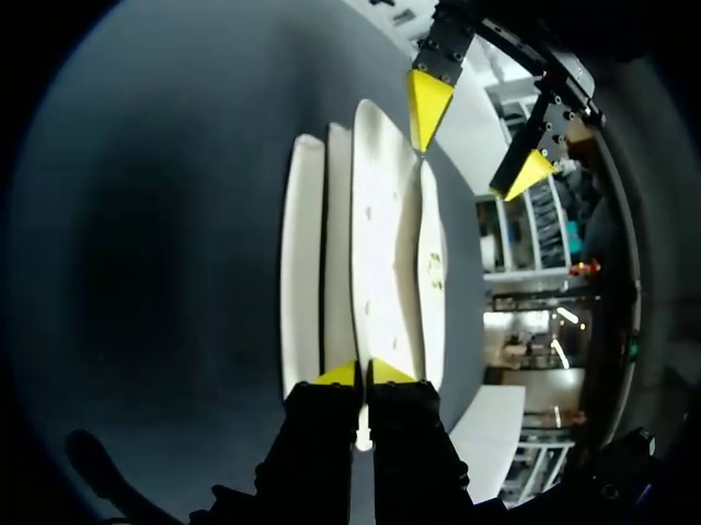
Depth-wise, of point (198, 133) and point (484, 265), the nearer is point (198, 133).
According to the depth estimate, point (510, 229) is 219 cm from the camera.
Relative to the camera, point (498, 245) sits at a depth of 224 cm.
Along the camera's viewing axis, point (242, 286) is 11 cm out.
